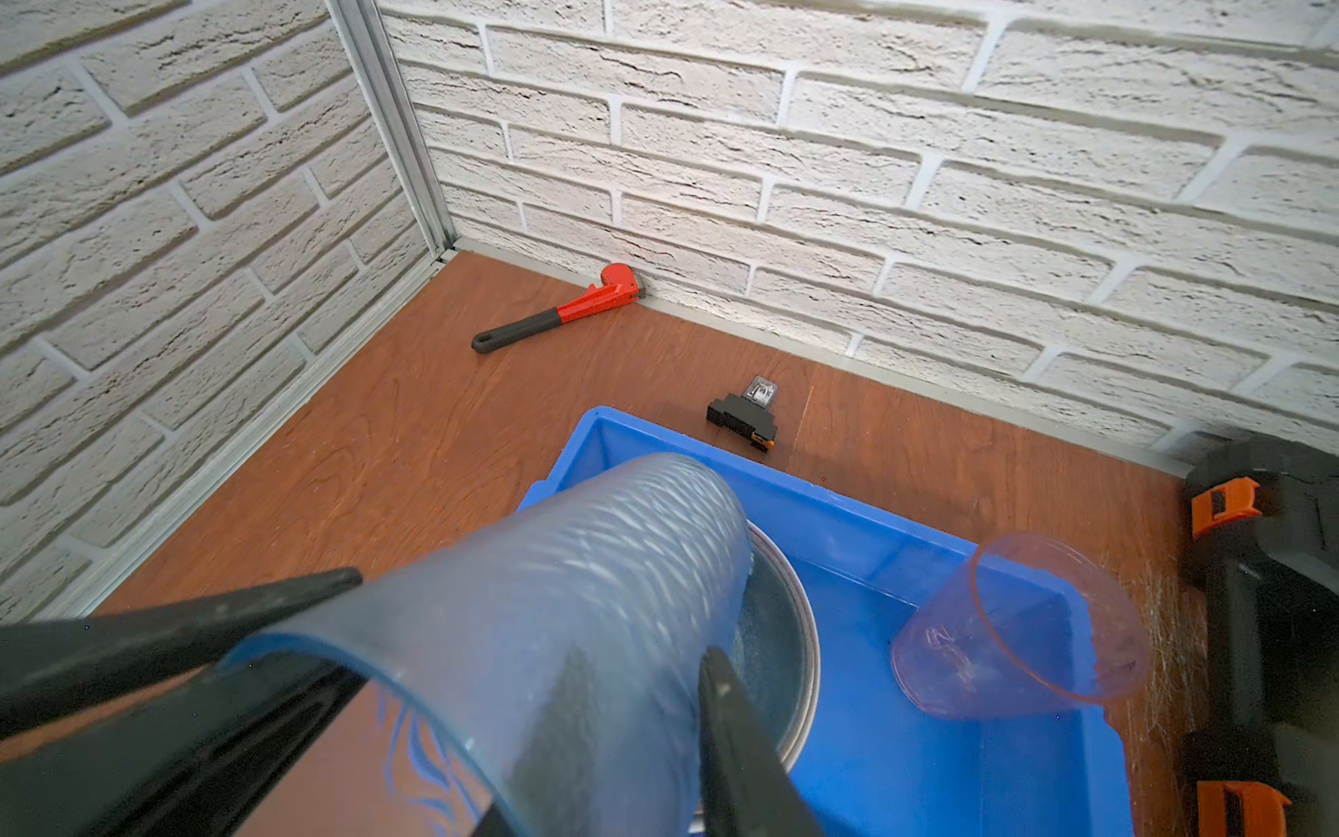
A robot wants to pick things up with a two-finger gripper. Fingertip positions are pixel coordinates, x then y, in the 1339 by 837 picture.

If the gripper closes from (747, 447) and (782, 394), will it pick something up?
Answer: Yes

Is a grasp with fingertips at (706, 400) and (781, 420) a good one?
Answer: Yes

